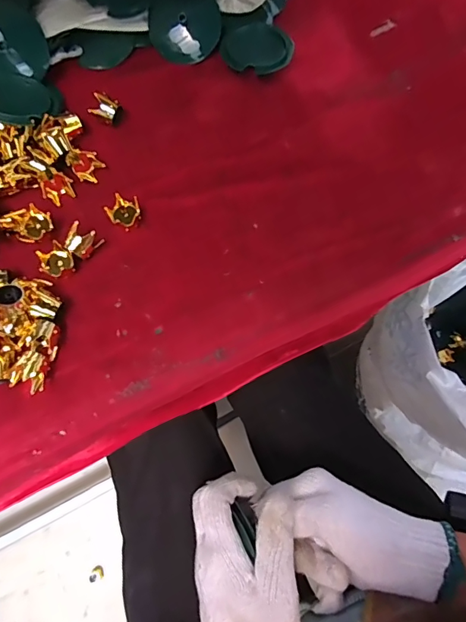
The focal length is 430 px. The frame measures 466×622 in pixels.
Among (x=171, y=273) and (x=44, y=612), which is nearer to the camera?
(x=171, y=273)

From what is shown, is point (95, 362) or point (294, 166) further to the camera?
point (294, 166)

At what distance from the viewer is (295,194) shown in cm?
40.6

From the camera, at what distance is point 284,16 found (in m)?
0.48

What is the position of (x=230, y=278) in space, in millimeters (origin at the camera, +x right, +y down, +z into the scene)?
(-2, -28, 372)

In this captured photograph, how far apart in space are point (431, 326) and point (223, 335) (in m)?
0.60

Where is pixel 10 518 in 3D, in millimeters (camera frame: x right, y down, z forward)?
(-536, 500, 1034)

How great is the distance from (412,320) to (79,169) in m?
0.42

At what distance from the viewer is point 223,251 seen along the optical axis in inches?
15.04

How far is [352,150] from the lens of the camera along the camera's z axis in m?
0.43

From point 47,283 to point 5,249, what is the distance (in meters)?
0.05

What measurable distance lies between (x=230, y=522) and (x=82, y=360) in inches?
6.73

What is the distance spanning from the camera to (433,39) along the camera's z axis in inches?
18.73

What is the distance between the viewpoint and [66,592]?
3.015 ft

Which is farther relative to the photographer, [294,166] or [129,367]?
[294,166]

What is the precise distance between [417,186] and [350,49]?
184 mm

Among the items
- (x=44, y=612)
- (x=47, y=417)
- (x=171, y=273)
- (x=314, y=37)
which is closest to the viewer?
(x=47, y=417)

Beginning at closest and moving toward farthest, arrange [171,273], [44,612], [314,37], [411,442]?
[171,273] → [314,37] → [411,442] → [44,612]

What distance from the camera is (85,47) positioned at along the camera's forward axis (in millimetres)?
458

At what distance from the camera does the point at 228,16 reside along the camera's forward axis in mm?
463

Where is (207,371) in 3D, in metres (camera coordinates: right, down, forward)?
(-0.021, 0.049, 0.348)

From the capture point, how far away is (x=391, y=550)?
0.31 m
